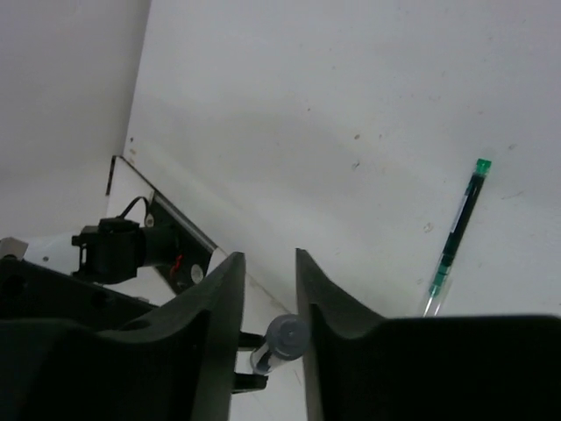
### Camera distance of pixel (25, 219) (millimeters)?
Depth: 690 millimeters.

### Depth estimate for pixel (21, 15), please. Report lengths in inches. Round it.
The camera is 22 inches from pixel (21, 15).

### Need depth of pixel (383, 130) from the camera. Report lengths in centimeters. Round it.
The depth is 31 centimeters.

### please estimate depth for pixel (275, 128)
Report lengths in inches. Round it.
Close to 16 inches.

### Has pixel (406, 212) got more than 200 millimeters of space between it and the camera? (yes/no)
Yes.

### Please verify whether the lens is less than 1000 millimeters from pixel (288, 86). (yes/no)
Yes.

